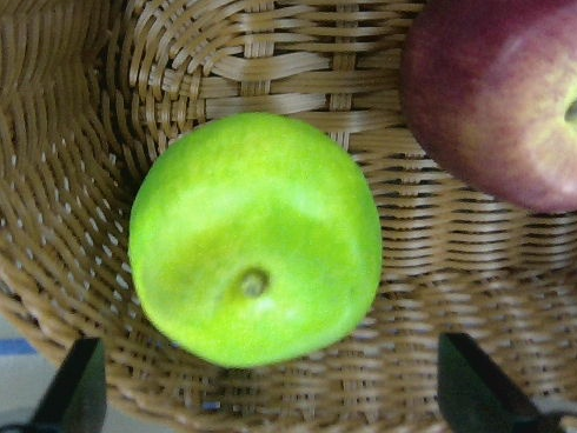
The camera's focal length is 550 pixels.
> What is the separation between the fingertips and the green apple near (254, 235)? Report lengths in centimeters.
3.7 cm
> The dark red apple near (501, 67): how do the jaws need to move on all three axes to get there? Report lengths in centimeters.
Right by 6.3 cm; up by 8.1 cm; back by 0.1 cm
